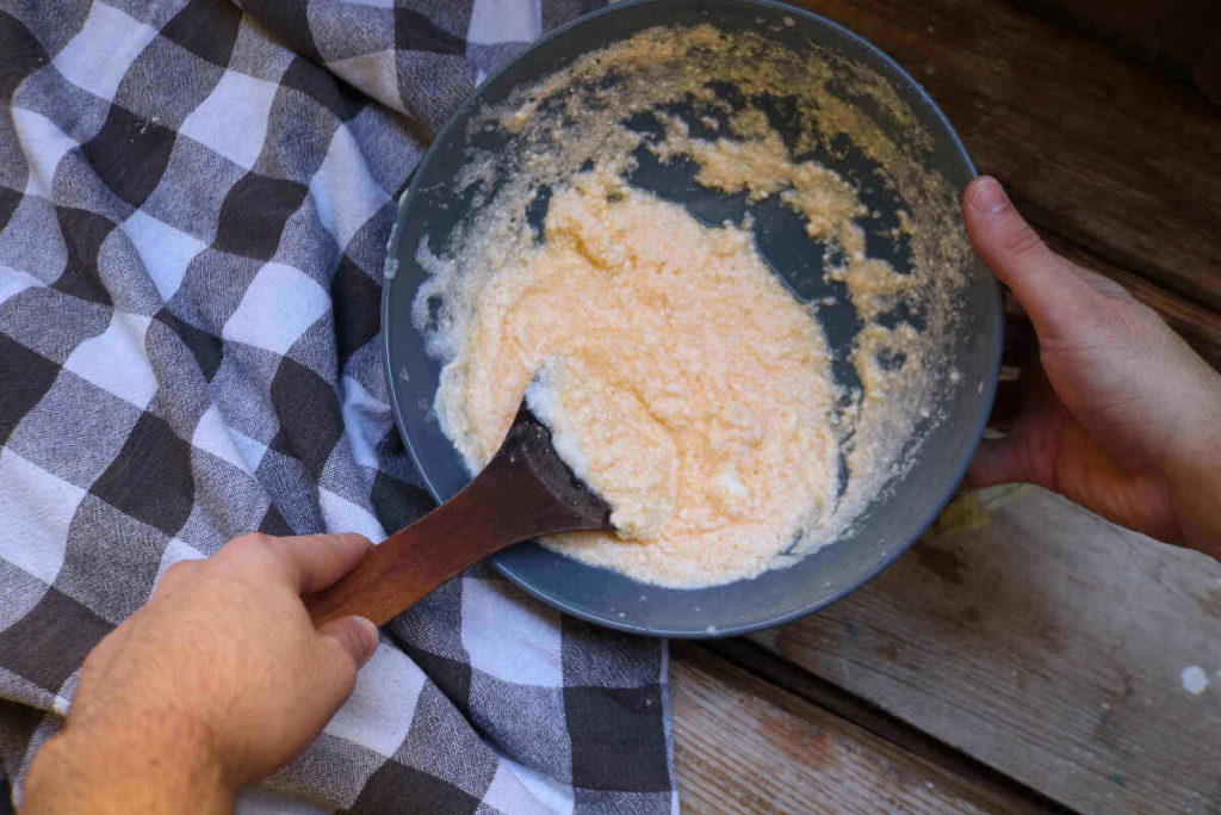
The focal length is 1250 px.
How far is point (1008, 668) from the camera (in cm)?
58.3
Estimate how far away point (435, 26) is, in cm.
58.8
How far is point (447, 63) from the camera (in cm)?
57.7
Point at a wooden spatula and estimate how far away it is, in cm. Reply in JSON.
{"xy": [469, 528], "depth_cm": 52.7}
